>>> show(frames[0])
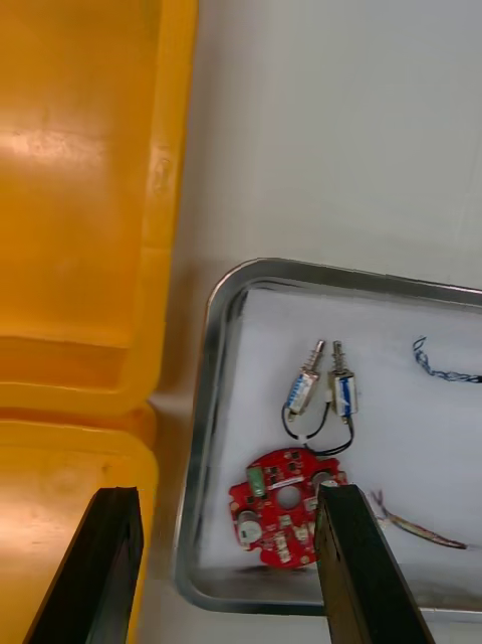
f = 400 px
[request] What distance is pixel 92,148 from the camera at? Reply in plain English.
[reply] Roughly 249 mm.
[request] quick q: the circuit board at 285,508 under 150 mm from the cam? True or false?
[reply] False
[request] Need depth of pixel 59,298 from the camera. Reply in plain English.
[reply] Depth: 263 mm.
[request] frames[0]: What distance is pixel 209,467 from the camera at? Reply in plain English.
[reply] I'd say 290 mm.
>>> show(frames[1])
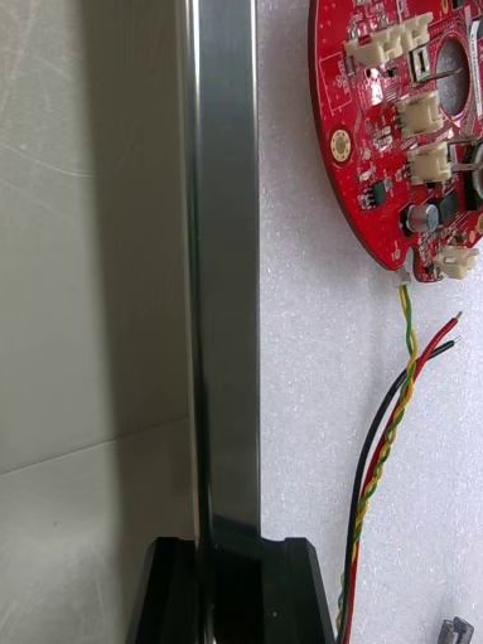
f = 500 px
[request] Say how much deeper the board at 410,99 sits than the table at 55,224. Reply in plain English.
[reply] by 38 mm
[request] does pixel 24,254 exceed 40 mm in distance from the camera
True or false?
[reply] True
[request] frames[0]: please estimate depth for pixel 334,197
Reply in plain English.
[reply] The camera is 271 mm from pixel 334,197.
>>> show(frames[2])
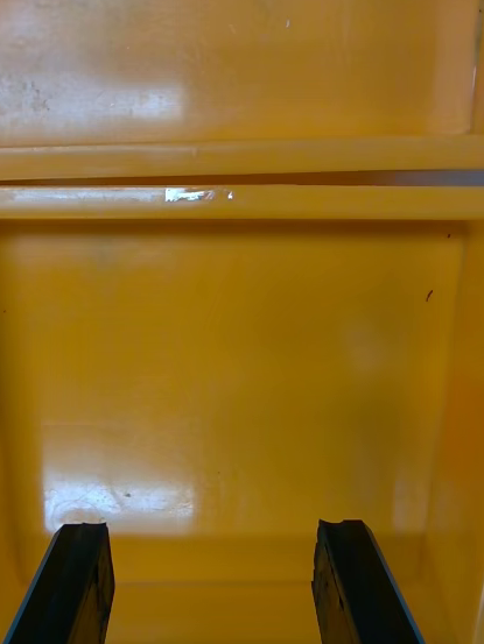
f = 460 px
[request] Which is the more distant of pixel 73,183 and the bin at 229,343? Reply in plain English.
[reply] That's the bin at 229,343.
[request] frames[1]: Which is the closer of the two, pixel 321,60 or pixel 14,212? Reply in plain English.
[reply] Pixel 14,212 sits closer.
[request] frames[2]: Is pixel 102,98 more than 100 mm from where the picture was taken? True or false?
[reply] True
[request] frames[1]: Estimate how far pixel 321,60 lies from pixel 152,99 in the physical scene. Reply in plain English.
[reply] I get 42 mm.
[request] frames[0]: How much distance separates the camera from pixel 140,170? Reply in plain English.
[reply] Roughly 254 mm from the viewpoint.
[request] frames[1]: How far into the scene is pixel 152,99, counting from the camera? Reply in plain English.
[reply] It's roughly 97 mm from the lens.
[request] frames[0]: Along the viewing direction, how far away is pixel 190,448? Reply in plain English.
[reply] Close to 261 mm.
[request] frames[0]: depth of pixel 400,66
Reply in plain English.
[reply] Close to 261 mm.
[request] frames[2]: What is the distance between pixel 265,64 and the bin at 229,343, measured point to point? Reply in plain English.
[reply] Roughly 165 mm in a straight line.
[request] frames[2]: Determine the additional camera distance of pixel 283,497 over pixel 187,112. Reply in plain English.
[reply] My estimate is 67 mm.
